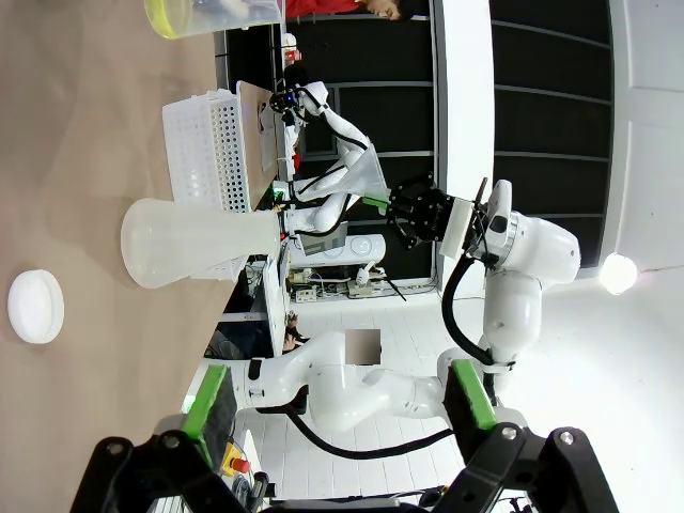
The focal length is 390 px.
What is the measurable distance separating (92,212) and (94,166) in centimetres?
4.5

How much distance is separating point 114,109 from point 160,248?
0.161 metres

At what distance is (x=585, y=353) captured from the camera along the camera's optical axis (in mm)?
3667

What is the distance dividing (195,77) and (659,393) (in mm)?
4569

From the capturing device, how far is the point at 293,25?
3.661 meters

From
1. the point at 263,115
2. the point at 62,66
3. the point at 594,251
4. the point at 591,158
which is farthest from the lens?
the point at 594,251

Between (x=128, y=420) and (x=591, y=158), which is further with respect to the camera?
(x=591, y=158)

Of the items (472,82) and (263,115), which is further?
(472,82)

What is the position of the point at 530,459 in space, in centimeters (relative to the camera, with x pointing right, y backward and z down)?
(5.1, -8.6, 5.2)

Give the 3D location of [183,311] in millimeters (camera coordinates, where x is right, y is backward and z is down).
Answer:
(-229, -532, 69)

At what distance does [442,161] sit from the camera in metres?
4.323

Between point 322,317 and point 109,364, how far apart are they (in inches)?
174.67

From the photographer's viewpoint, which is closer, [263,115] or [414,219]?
[414,219]

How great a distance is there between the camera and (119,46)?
332mm

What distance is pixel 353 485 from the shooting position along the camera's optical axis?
8.549 ft

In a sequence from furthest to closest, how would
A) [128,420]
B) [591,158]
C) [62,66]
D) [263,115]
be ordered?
1. [591,158]
2. [263,115]
3. [128,420]
4. [62,66]

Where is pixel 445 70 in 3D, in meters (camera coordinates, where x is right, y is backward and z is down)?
(1.170, -3.835, -2.164)

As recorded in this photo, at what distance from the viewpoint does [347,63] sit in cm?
392.3

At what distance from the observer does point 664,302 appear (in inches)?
152.57

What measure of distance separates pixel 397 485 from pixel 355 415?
7.617 feet

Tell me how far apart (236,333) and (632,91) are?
18.409ft

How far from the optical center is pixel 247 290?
2572mm

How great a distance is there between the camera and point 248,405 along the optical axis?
2.622 feet
